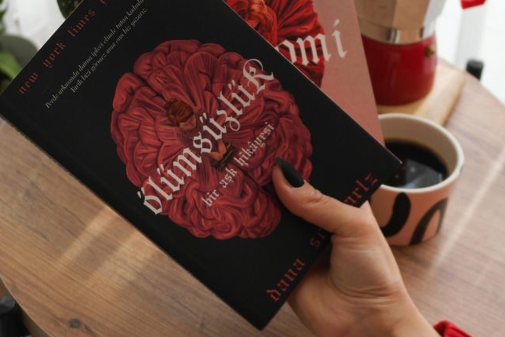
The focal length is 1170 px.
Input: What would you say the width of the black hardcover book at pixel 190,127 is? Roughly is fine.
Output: For the black hardcover book at pixel 190,127, the width is 5 inches.
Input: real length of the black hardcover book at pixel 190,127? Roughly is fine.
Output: A ruler laid along the black hardcover book at pixel 190,127 would read about 8 inches.
